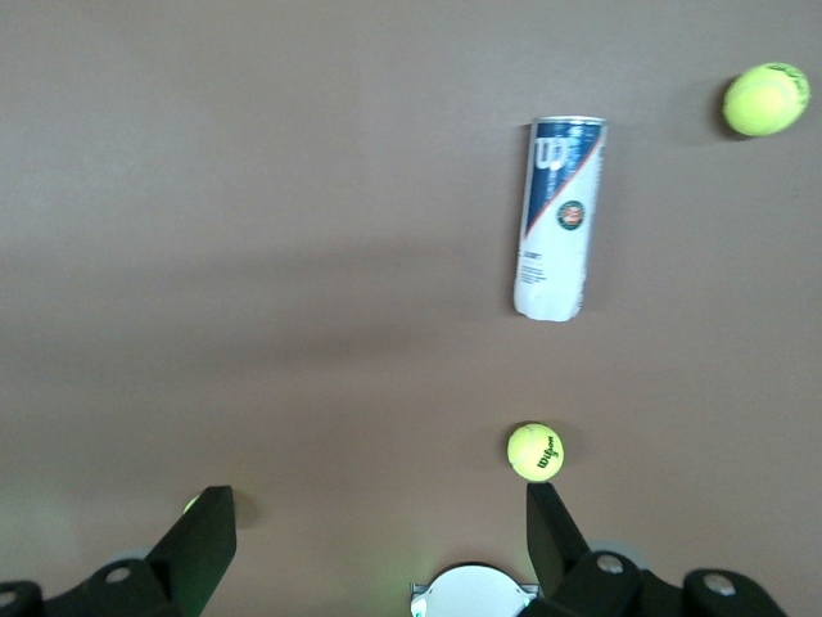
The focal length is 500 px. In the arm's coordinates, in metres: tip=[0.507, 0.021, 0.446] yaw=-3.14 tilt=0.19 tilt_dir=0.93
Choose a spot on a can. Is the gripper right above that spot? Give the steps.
Can: pixel (567, 153)
Where the gripper would land: (443, 261)
Gap right in the image ≈ 0.124 m
Gap up in the image ≈ 0.120 m
Image right, in the arm's axes = (cos(yaw), sin(yaw)) = (cos(-3.14), sin(-3.14)) = (-1.000, -0.002)
Image up, in the arm's axes = (-sin(yaw), cos(yaw)) = (0.002, -1.000)
Move = gap right · image right + gap up · image up = 0.124 · (-1.000, -0.002) + 0.120 · (0.002, -1.000) = (-0.124, -0.120) m
Goal = tip + move = (0.507, 0.021) + (-0.124, -0.120) = (0.383, -0.099) m
Distance to move = √((-0.124)² + (-0.120)²) = 0.173 m
Lined up (within 0.02 m)? 0.173 ≥ 0.02, so no
